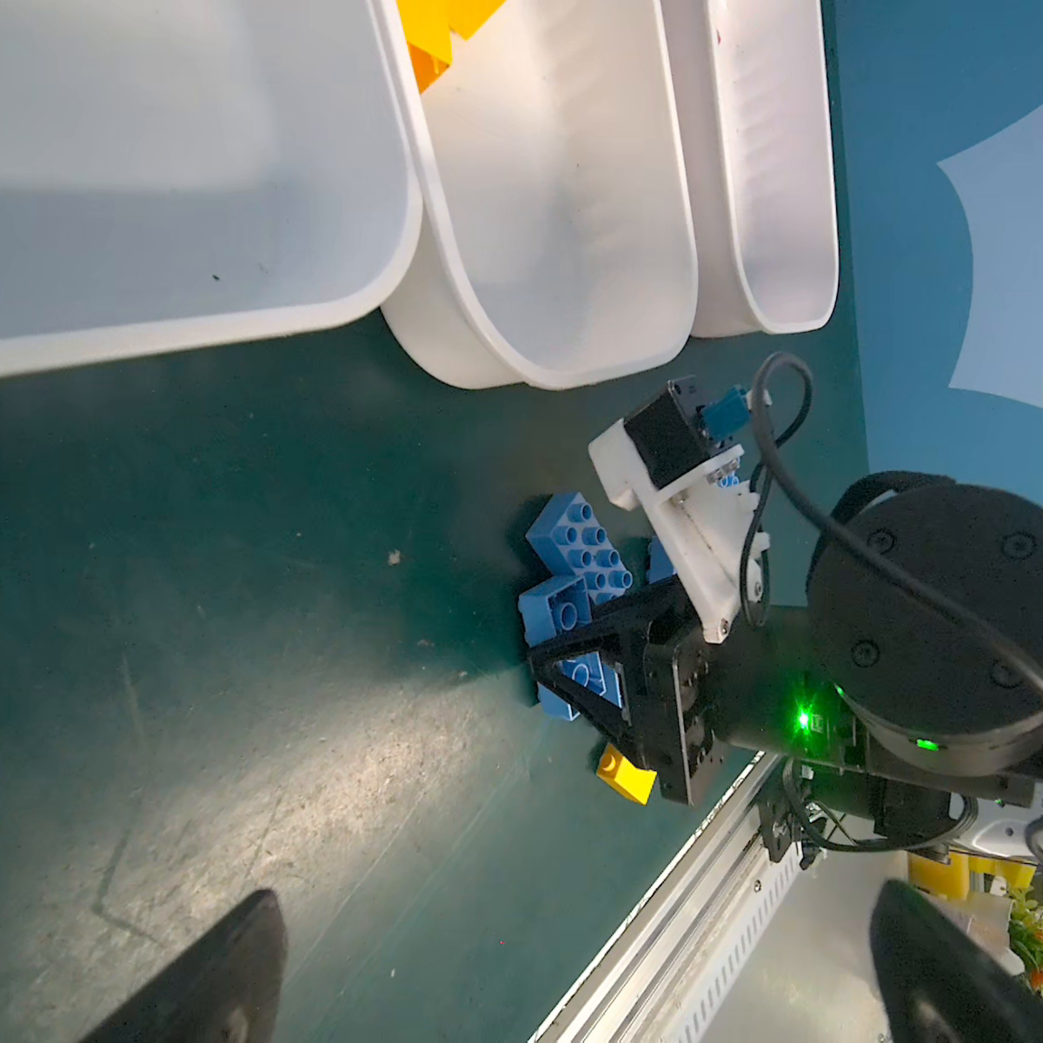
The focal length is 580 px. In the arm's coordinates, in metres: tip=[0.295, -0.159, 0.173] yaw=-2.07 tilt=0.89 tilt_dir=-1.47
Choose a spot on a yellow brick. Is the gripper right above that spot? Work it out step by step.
Yellow brick: pixel (636, 787)
Spot straight below the gripper: (236, 713)
Gap right in the image ≈ 0.214 m
Gap up in the image ≈ -0.078 m
Image right, in the arm's axes = (cos(yaw), sin(yaw)) = (cos(-2.07), sin(-2.07)) = (-0.479, -0.878)
Image up, in the arm's axes = (-sin(yaw), cos(yaw)) = (0.878, -0.479)
Move = gap right × image right + gap up × image up = 0.214 × (-0.479, -0.878) + (-0.078) × (0.878, -0.479) = (-0.171, -0.151) m
Goal = tip + move = (0.295, -0.159) + (-0.171, -0.151) = (0.124, -0.310) m
Length of the move = √((-0.171)² + (-0.151)²) = 0.228 m
Lined up (within 0.02 m)? 0.228 ≥ 0.02, so no
